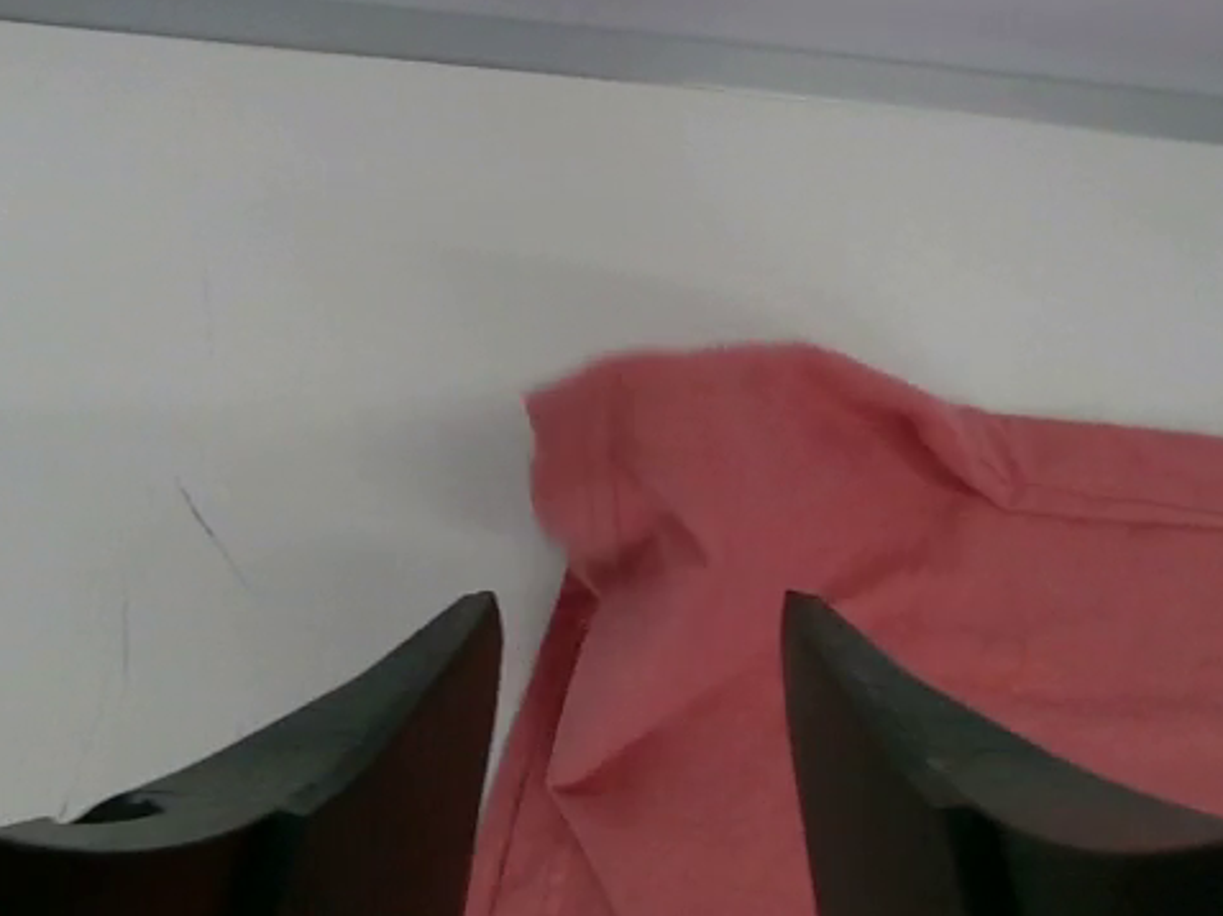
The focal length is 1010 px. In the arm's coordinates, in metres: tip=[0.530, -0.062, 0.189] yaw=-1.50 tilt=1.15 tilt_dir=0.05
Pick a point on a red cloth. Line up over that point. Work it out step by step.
Red cloth: pixel (1214, 620)
Where the gripper would land: (617, 697)
Error right in the picture: about 0.198 m
Error up in the picture: about 0.024 m
Picture right, in the arm's axes = (cos(yaw), sin(yaw)) = (cos(-1.50), sin(-1.50)) = (0.071, -0.997)
Picture up, in the arm's axes = (-sin(yaw), cos(yaw)) = (0.997, 0.071)
Move = error right * picture right + error up * picture up = 0.198 * (0.071, -0.997) + 0.024 * (0.997, 0.071) = (0.038, -0.196) m
Target = tip + move = (0.530, -0.062) + (0.038, -0.196) = (0.568, -0.258) m
Length of the move = sqrt(0.038^2 + (-0.196)^2) = 0.200 m
Lined up already (within 0.02 m)? 0.200 >= 0.02, so no
